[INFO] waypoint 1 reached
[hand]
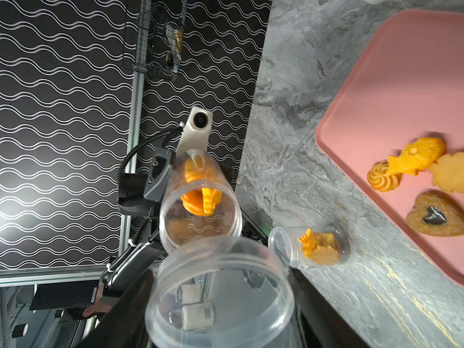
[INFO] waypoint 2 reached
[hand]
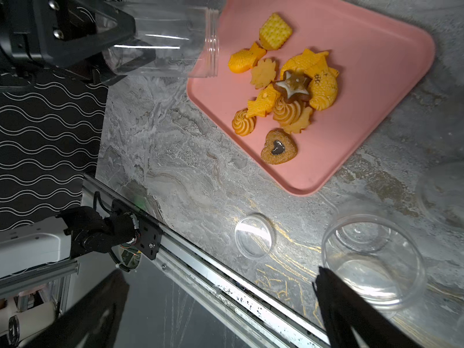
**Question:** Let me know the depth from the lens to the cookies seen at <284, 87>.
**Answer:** Looks like 257 mm.

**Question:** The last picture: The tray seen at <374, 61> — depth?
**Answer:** Roughly 242 mm from the viewpoint.

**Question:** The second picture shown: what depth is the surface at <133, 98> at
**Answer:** It's roughly 497 mm from the lens.

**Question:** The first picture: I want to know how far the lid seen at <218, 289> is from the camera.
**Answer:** The camera is 86 mm from the lid seen at <218, 289>.

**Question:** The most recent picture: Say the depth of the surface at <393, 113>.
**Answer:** It's roughly 236 mm from the lens.

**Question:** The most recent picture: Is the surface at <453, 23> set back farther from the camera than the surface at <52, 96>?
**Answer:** nope

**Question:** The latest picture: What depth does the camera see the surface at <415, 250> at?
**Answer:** I'd estimate 226 mm.

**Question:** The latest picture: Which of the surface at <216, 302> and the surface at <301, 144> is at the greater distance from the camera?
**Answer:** The surface at <216, 302> is deeper.

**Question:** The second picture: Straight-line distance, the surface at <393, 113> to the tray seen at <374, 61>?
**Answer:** I'd say 64 mm.

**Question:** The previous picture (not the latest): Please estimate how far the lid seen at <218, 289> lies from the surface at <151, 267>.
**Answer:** Looks like 403 mm.

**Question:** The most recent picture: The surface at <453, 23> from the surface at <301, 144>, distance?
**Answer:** I get 185 mm.

